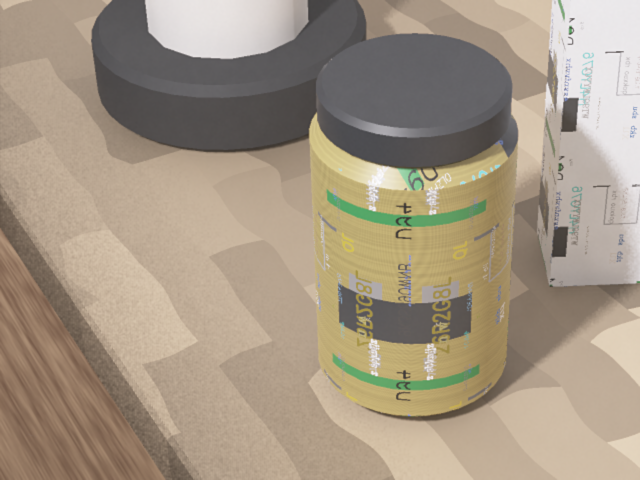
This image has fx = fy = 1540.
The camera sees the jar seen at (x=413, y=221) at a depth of 19 in.
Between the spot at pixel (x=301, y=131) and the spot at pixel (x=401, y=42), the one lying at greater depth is the spot at pixel (x=301, y=131).
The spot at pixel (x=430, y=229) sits 19 in from the camera.
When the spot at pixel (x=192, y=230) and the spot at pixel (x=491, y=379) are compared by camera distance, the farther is the spot at pixel (x=192, y=230).
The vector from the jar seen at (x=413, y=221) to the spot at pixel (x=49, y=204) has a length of 9 in.
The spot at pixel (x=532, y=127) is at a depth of 28 in.
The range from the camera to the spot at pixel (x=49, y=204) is 26 in.
